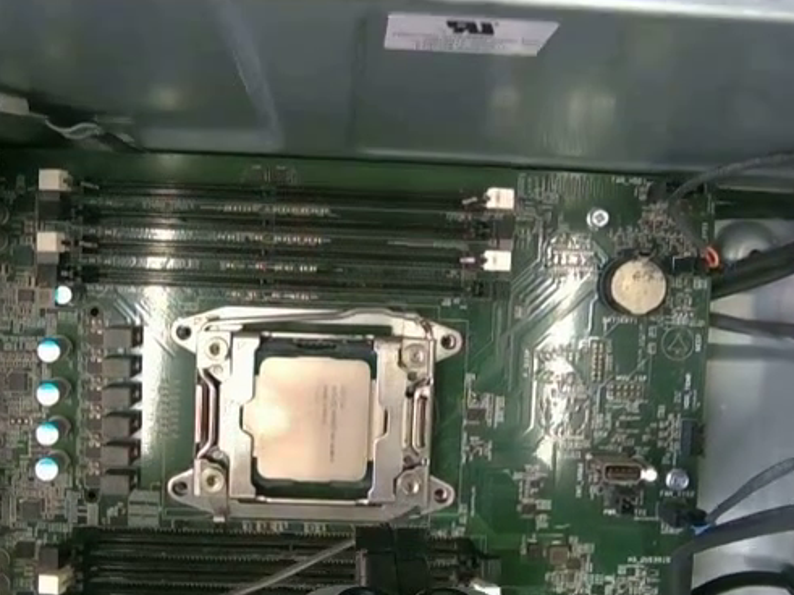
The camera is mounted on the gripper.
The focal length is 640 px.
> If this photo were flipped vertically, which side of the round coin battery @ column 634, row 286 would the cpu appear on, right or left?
Left.
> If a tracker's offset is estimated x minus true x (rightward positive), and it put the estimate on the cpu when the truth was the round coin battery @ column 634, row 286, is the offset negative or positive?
Negative.
